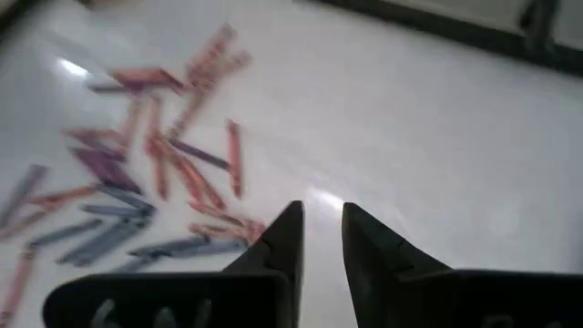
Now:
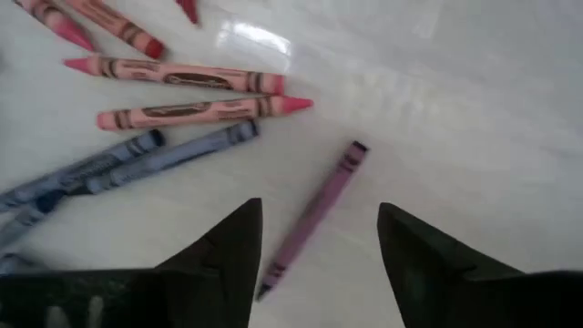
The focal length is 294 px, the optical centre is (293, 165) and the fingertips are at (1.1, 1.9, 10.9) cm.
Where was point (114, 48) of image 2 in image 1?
[207, 202]
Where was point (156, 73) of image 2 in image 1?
[218, 213]
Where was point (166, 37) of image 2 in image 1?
[226, 201]
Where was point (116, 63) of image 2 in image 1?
[206, 207]
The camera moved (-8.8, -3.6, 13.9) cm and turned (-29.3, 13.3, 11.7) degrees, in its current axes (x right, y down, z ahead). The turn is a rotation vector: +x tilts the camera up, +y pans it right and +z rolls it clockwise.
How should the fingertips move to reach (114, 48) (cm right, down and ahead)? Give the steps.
In image 1: (207, 202)
Lens distortion: small
Corrected for the turn = (207, 202) rotated by (29.3, -13.3, -11.7) degrees = (112, 70)
Parallax in y = 70 - 48 = 22 px
Pixels from centre = 70 - 165 = -95 px
Depth = (focal length * move down - pixels from centre * move ahead) / parallax = (294 * (-3.6) - (-95) * 13.9) / 22 = (-1058.4 - (-1320.5)) / 22 = 262.1 / 22 = 11.9 cm
Right of the camera ≈ -7.4 cm
Down from the camera ≈ -4.8 cm
From the fingertips = (right, down, depth) - fingertips = (-7.4, -4.8, 11.9) - (1.1, 1.9, 10.9) = (-8.5, -6.7, 1.0) cm
Between the fingers? no
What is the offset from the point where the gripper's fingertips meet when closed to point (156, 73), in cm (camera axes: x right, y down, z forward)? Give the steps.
In image 1: (218, 213)
Lens distortion: small
Corrected for the turn = (218, 213) rotated by (29.3, -13.3, -11.7) degrees = (130, 80)
Parallax in x = 130 - 156 = -26 px
Pixels from centre = 130 - 293 = -163 px
Depth = (focal length * move right - pixels from centre * move ahead) / parallax = (294 * (-8.8) - (-163) * 13.9) / (-26) = (-2587.2 - (-2265.7)) / (-26) = -321.5 / (-26) = 12.4 cm
Right of the camera = (x - centre x) * depth / focal length = (156 - 293) * 12.4 / 294 = -5.8 cm
Down from the camera = (y - centre y) * depth / focal length = (73 - 165) * 12.4 / 294 = -3.9 cm
From the fingertips = (right, down, depth) - fingertips = (-5.8, -3.9, 12.4) - (1.1, 1.9, 10.9) = (-6.9, -5.8, 1.5) cm
Between the fingers? no
